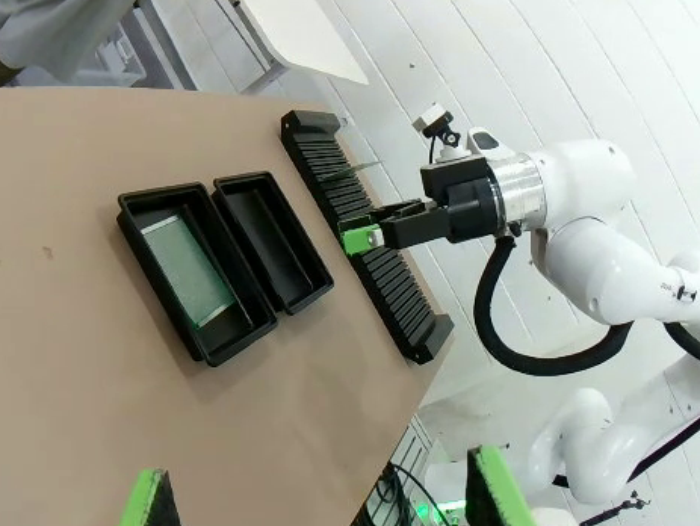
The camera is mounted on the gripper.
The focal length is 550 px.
With point [448, 218] set to zero depth, point [405, 263] sits at 499 millimeters.
The depth of point [284, 455] is 559 millimeters.
From the lens, point [236, 86] is about 2344 millimeters away.
The image puts point [120, 458] at a depth of 393 millimeters.
A string stretched from point [236, 86] to point [405, 263] would measure 1635 millimeters.
The 3D distance between point [520, 324] and point [120, 458] comes to 1866 millimeters.
Judging by eye, point [487, 77] is 1941 millimeters from the camera.
Point [520, 324] has a depth from the camera of 2051 millimeters.
